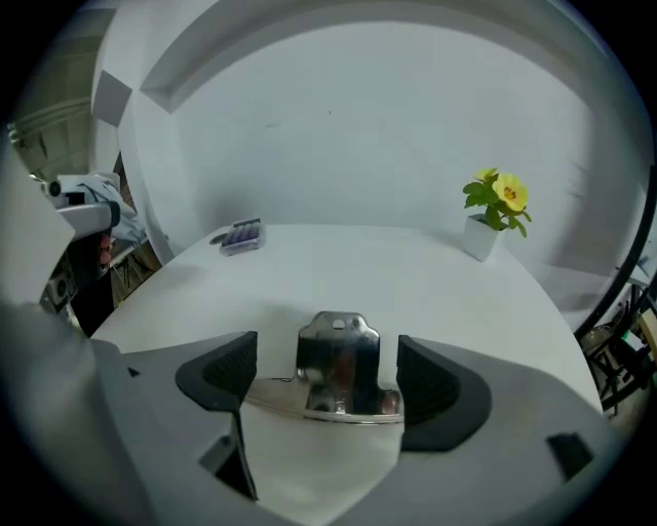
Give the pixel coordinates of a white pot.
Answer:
(480, 239)

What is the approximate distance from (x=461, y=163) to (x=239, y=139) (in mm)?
687

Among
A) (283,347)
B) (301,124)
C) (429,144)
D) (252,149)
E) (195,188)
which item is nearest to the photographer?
(283,347)

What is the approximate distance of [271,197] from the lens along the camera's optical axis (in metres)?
0.503

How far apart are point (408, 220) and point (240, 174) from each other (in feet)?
1.950

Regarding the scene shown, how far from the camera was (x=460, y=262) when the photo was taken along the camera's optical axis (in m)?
0.223

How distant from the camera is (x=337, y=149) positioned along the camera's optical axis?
372mm

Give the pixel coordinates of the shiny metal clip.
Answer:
(336,369)

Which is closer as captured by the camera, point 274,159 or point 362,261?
point 362,261

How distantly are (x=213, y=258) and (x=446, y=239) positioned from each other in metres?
0.516

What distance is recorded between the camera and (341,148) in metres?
0.369

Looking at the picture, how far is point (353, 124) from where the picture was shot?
326mm

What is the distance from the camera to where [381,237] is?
312mm

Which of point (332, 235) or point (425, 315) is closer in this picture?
point (425, 315)

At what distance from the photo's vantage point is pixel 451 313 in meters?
0.149

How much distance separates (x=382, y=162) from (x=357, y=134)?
0.101 metres

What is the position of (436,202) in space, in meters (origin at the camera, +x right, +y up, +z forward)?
(0.307, 0.162, 0.377)

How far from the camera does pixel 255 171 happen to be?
1.508ft

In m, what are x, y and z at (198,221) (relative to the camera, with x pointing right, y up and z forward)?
(-0.704, 0.204, 0.672)
